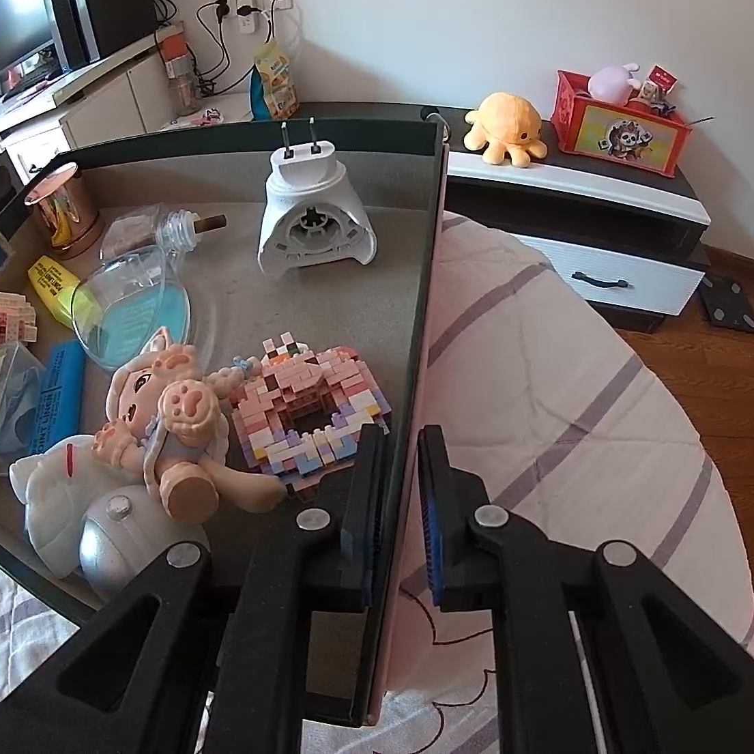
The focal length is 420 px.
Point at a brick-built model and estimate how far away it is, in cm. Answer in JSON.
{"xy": [297, 416], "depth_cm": 13.7}
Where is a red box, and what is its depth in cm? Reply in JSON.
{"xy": [630, 136], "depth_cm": 82.0}
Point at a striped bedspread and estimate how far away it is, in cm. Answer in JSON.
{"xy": [543, 404], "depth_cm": 15.7}
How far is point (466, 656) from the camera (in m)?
0.102
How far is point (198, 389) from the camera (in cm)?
9.9
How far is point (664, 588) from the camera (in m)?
0.053
